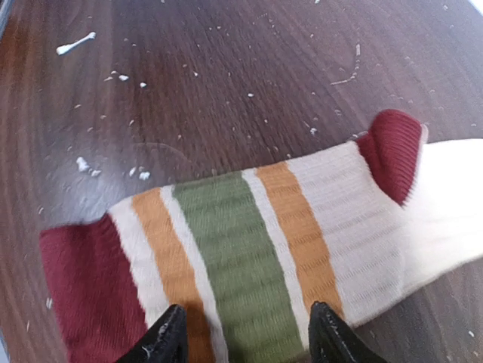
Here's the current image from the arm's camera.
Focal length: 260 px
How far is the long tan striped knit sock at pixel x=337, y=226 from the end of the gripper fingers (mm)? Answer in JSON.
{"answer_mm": 57}

